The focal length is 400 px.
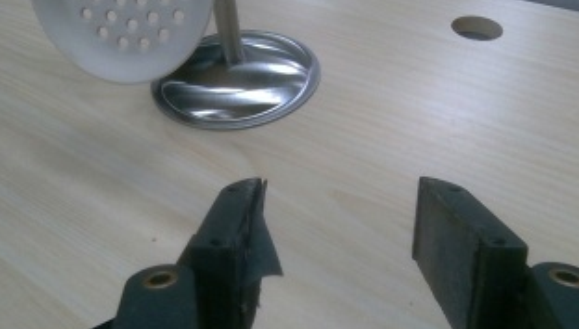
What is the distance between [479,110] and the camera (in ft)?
1.007

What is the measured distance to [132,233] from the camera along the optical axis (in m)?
0.258

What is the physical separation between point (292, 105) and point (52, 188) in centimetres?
18.5

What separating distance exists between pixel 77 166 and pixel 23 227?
0.056 metres

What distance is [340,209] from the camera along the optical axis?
25.6 cm

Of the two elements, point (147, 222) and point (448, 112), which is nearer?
point (147, 222)

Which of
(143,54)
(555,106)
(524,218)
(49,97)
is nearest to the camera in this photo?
(524,218)

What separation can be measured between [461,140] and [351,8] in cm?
21.0

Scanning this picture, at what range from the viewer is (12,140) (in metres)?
0.327

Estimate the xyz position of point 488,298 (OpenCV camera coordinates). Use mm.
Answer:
(36, 24, 70)

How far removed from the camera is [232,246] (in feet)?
0.229

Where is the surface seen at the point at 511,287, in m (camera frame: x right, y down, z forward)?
(0.039, 0.022, 0.069)

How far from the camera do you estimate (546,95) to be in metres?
0.312

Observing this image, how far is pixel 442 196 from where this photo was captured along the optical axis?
86mm

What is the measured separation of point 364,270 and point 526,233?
10.0 cm

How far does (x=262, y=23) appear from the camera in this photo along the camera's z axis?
420 mm

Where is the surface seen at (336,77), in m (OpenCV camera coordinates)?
(0.041, -0.075, 0.350)

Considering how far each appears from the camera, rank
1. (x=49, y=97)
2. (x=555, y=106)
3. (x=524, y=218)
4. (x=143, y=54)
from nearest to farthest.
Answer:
1. (x=524, y=218)
2. (x=143, y=54)
3. (x=555, y=106)
4. (x=49, y=97)

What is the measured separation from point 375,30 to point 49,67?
0.315m

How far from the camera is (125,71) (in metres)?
0.275

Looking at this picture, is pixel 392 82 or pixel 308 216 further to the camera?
pixel 392 82

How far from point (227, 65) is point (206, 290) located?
0.308 meters

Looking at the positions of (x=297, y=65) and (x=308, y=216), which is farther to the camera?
(x=297, y=65)
